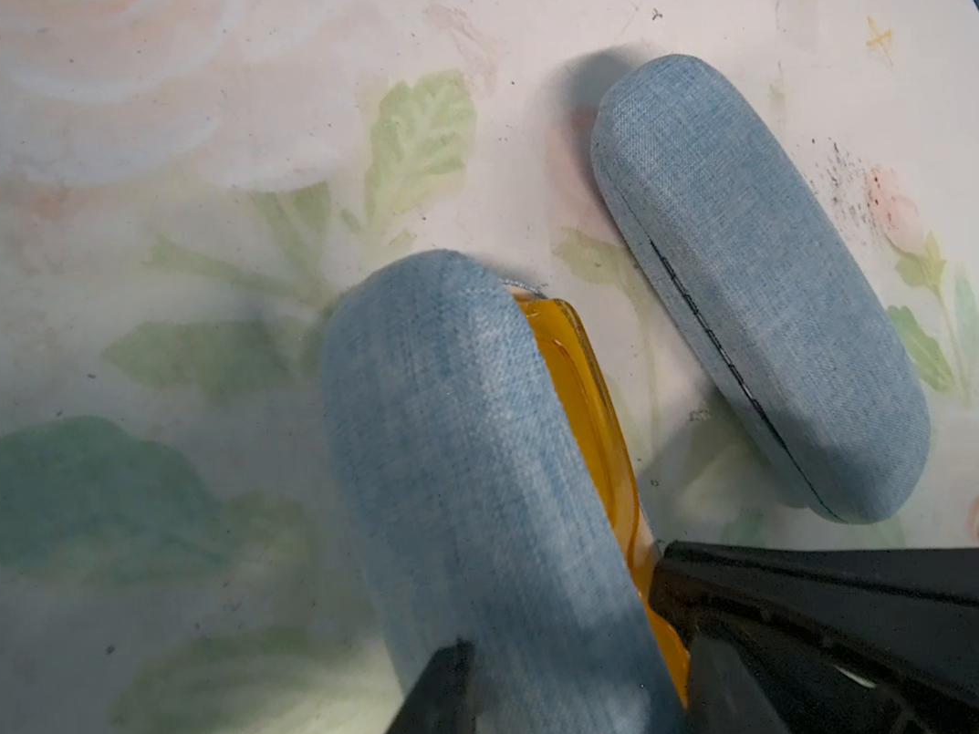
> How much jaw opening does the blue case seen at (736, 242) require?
0.058 metres
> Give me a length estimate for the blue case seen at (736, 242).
0.153 metres
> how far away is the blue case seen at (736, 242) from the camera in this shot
0.181 metres
